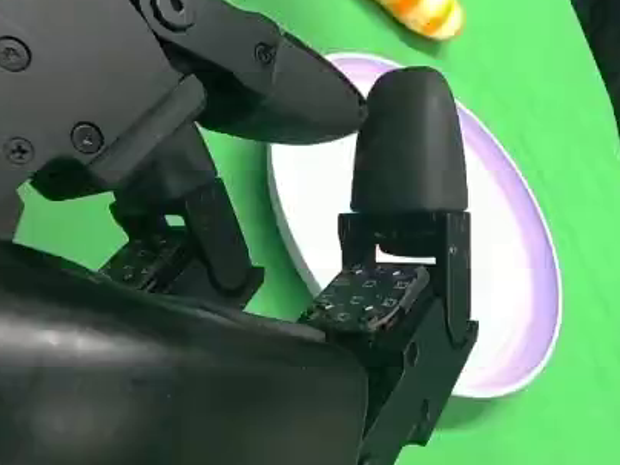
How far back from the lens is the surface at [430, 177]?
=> approximately 0.117 m
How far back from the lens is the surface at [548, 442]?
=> approximately 0.308 m
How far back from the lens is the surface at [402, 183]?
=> approximately 0.118 m
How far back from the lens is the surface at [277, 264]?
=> approximately 0.263 m
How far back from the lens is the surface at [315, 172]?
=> approximately 0.288 m
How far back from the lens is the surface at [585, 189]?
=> approximately 0.443 m
